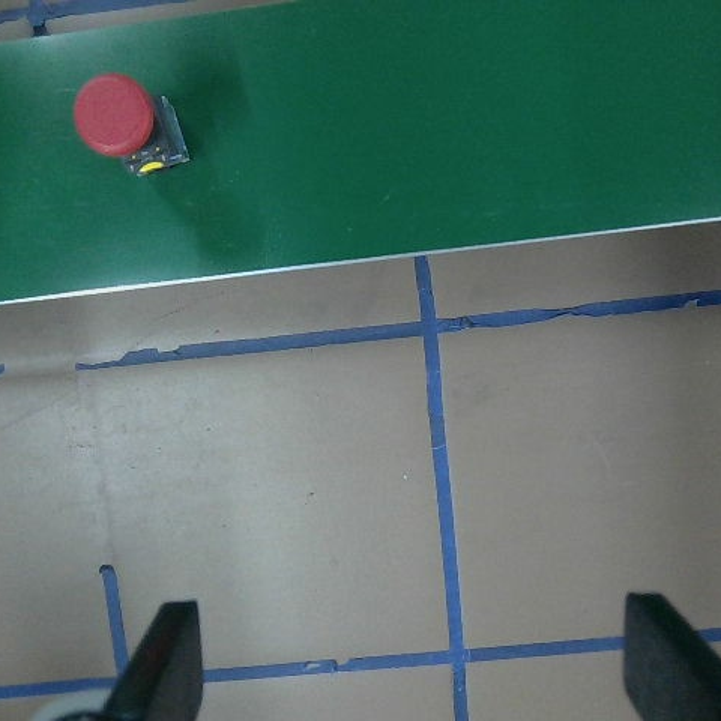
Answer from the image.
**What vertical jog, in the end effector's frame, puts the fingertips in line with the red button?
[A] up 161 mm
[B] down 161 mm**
A

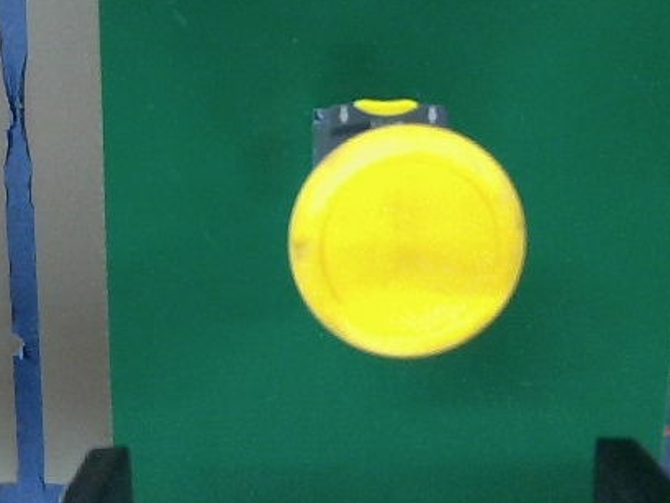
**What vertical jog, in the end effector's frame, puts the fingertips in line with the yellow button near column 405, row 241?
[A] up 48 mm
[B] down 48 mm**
A

